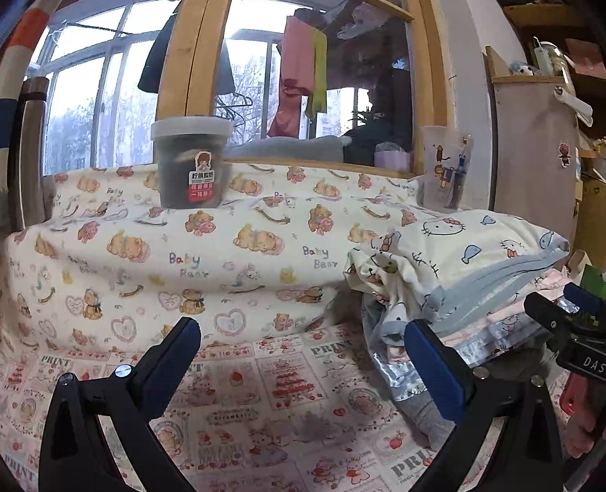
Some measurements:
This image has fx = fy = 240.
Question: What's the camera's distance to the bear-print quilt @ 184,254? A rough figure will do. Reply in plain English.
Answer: In this image, the depth of the bear-print quilt @ 184,254 is roughly 20 centimeters.

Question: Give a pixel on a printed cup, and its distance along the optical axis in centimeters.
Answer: 445,168, 36 centimeters

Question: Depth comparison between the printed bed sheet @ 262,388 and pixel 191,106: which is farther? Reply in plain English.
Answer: In this photo, of the printed bed sheet @ 262,388 and pixel 191,106, the more distant one is pixel 191,106.

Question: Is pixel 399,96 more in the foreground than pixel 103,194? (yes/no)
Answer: no

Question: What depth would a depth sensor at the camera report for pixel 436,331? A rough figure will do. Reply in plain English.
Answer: Along the camera's viewing axis, pixel 436,331 is 16 centimeters out.

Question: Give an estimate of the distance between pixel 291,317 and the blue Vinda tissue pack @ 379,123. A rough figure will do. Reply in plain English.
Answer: I can't answer that: there isn't a blue Vinda tissue pack in the photo.

